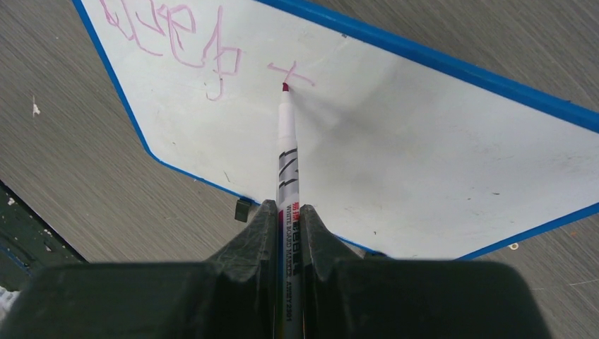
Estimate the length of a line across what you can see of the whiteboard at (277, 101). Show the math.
Actual span ≈ 29.8 cm
Edges: (87, 27), (571, 215)
Apparent span = √((571 − 87)² + (215 − 27)²) = 519 px
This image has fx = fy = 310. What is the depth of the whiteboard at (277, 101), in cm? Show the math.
Depth = focal length × actual span / apparent span = 310 × 29.8 / 519 = 17.8 cm
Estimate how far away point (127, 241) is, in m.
0.355
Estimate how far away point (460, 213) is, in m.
0.201
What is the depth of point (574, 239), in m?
0.302
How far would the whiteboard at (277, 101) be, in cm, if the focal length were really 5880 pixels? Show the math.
Depth = focal length × actual span / apparent span = 5880 × 29.8 / 519 = 337.6 cm
